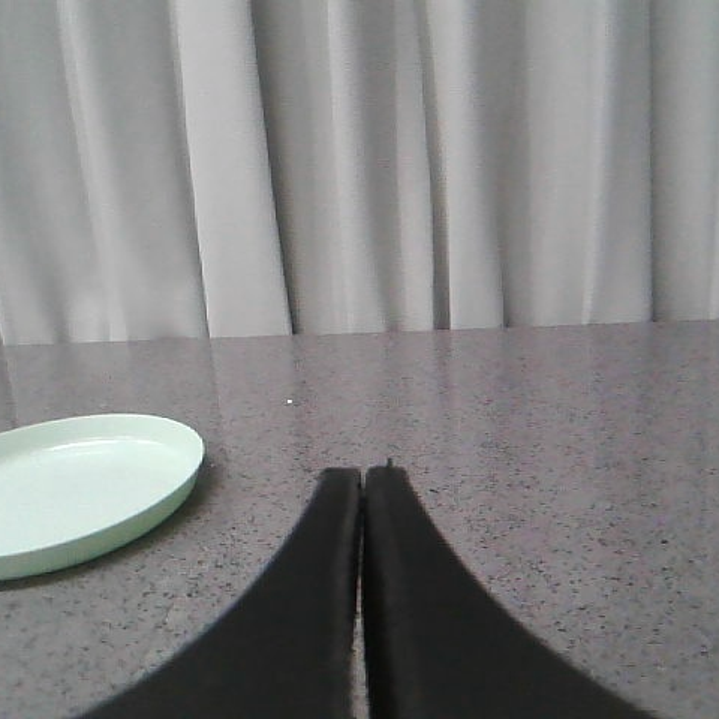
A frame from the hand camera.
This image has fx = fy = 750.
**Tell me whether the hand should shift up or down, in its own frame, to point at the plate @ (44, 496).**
down

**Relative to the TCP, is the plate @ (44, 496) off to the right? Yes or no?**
no

